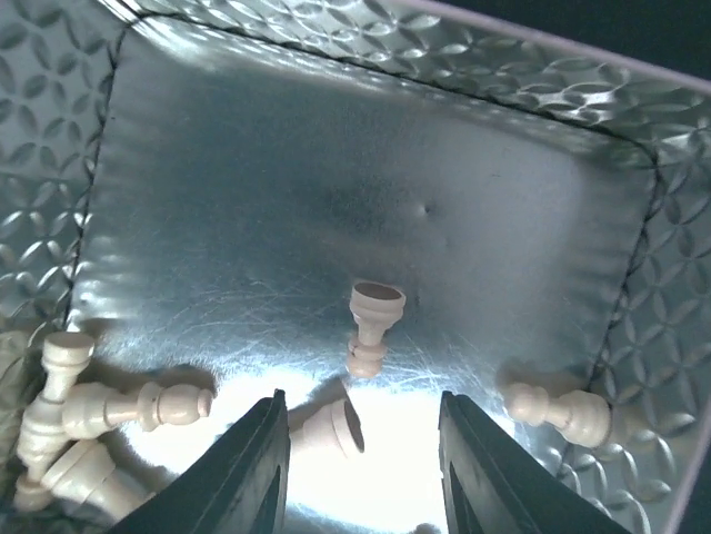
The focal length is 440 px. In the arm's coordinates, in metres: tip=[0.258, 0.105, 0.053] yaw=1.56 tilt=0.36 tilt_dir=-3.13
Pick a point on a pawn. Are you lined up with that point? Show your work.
Pawn: at (579, 414)
Spot straight below the gripper: (363, 367)
Gap right in the picture ≈ 0.063 m
Gap up in the picture ≈ -0.012 m
Picture right, in the arm's axes = (cos(yaw), sin(yaw)) = (cos(1.56), sin(1.56)) = (0.011, 1.000)
Picture up, in the arm's axes = (-sin(yaw), cos(yaw)) = (-1.000, 0.011)
Move = gap right × picture right + gap up × picture up = 0.063 × (0.011, 1.000) + (-0.012) × (-1.000, 0.011) = (0.013, 0.063) m
Target = tip + move = (0.258, 0.105) + (0.013, 0.063) = (0.271, 0.168) m
Length of the move = √(0.013² + 0.063²) = 0.064 m
Lined up (within 0.02 m)? 0.064 ≥ 0.02, so no
